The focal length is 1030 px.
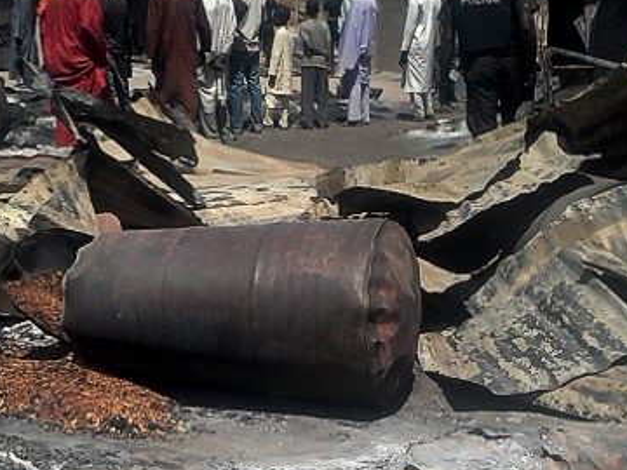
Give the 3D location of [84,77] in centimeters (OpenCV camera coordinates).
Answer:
(-163, -113, 731)

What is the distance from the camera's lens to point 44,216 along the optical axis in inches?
171

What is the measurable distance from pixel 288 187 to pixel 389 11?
1412 centimetres

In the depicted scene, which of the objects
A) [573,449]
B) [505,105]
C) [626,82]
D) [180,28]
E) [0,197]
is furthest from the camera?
[180,28]

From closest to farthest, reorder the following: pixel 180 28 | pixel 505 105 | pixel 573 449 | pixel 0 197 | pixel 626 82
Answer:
pixel 573 449 → pixel 626 82 → pixel 0 197 → pixel 505 105 → pixel 180 28

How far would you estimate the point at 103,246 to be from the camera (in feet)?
13.8

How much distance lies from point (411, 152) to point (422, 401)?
20.7 ft

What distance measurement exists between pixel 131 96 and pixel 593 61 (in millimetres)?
3651

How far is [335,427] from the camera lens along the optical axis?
3.75 metres

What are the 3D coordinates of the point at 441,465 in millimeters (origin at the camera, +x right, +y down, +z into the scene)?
(406, 733, 3302)

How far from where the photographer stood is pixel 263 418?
3.84m

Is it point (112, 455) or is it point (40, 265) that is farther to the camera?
point (40, 265)

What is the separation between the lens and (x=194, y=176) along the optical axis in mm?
6618

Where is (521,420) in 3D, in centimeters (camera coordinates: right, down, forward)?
(74, 66, 373)

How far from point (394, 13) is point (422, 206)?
15.9 m

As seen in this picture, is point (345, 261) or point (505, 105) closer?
point (345, 261)

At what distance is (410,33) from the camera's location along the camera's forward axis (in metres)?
11.4

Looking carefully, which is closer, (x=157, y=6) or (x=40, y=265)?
(x=40, y=265)

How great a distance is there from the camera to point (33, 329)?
4.78 m

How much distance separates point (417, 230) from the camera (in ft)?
14.5

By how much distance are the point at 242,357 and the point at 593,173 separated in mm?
1716

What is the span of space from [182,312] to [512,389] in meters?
1.23

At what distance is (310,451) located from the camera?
3.54 meters
